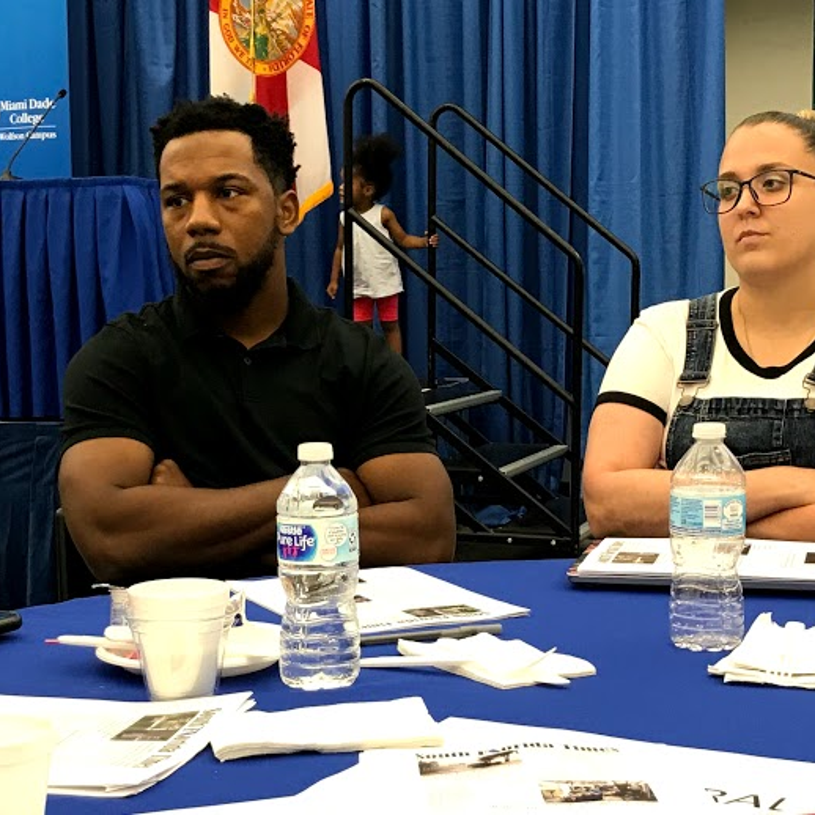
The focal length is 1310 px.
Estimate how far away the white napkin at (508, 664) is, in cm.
128.4
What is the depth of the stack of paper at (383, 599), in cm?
158.1
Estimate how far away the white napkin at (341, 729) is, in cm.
109.2
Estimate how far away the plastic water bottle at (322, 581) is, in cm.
132.3
